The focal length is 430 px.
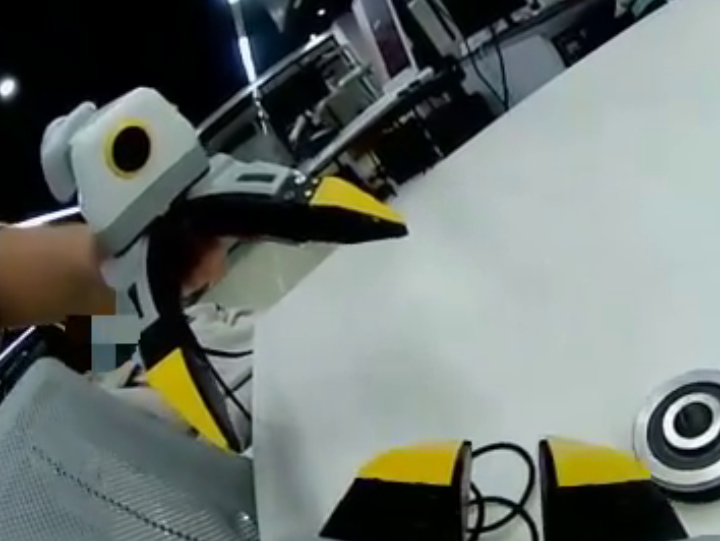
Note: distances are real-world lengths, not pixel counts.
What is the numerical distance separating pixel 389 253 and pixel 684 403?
1.141 feet

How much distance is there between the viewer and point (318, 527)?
0.660 feet

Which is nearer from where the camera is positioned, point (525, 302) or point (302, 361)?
point (525, 302)

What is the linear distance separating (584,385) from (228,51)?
5081 millimetres

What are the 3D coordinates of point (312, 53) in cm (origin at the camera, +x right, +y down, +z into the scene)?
(-70.6, -250.0, 465.4)

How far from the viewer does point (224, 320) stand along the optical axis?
38.33 inches

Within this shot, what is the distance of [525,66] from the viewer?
1827 millimetres

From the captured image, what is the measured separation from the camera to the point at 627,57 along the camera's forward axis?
0.443 metres

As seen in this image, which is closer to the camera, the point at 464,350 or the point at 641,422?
the point at 641,422

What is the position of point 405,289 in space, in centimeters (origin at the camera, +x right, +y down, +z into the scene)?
(3.7, 1.5, 34.6)

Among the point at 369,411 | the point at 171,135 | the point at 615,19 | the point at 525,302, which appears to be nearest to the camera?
the point at 171,135

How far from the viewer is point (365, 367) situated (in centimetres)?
29.6

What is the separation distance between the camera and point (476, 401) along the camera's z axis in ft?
0.645

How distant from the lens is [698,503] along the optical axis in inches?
3.39

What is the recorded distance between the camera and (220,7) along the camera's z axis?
3451 mm

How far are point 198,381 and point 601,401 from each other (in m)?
0.156

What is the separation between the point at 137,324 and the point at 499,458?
0.167m

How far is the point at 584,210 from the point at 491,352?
0.394ft

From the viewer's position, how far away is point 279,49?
4.653 meters

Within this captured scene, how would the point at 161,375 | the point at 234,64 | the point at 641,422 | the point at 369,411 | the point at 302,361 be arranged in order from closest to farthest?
1. the point at 641,422
2. the point at 161,375
3. the point at 369,411
4. the point at 302,361
5. the point at 234,64

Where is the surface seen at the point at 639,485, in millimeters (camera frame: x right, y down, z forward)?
(54, 48, 68)

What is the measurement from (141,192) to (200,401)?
116mm

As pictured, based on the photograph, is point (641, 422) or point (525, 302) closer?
point (641, 422)
